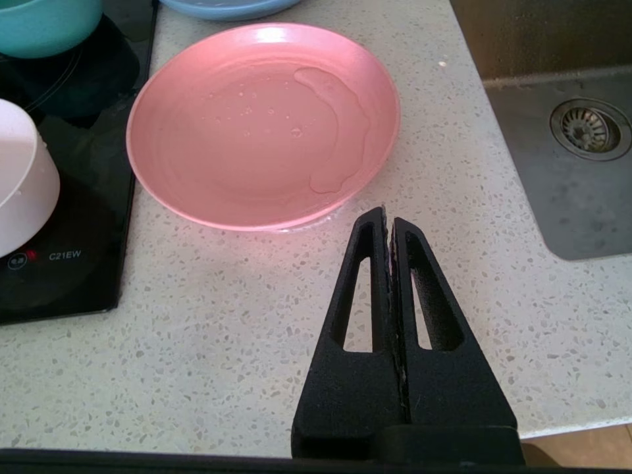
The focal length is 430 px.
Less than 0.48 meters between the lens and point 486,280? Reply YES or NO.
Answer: YES
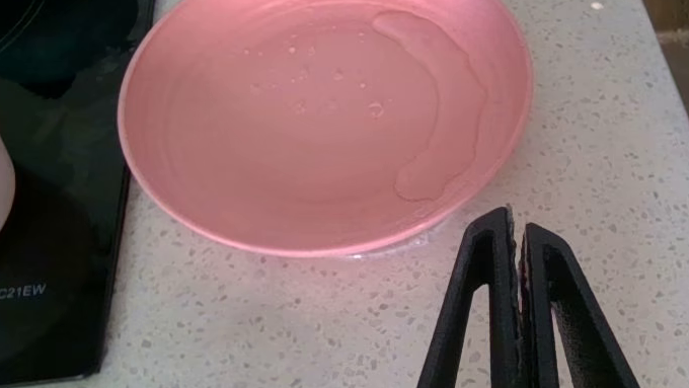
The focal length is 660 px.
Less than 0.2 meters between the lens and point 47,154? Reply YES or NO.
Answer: NO
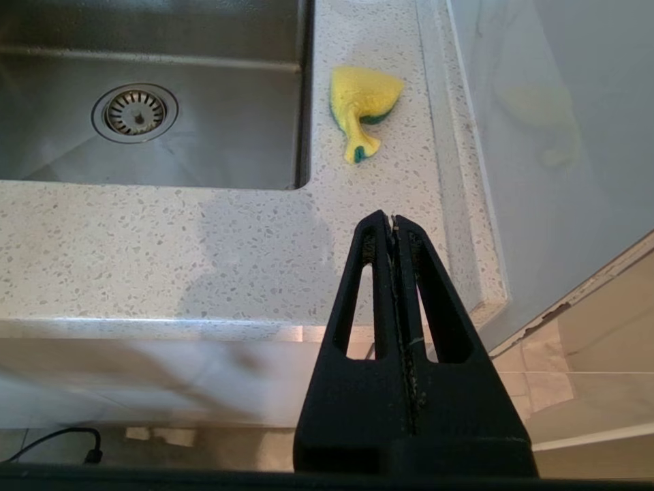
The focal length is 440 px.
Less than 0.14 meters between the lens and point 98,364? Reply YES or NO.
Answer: NO
